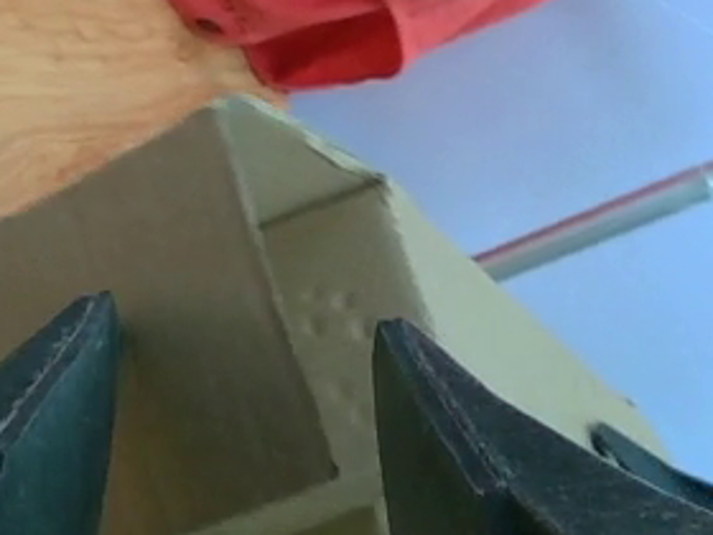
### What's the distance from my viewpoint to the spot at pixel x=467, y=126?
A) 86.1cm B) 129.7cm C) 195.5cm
A

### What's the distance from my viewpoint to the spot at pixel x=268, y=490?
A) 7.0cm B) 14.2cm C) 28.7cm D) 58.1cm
B

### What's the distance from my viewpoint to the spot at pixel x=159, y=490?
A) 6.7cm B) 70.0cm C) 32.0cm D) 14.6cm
D

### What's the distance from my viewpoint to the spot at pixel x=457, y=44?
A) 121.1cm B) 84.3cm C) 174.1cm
B

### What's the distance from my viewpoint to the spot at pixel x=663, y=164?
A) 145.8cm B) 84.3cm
B

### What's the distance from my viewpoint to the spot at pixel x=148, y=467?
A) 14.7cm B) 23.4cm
A

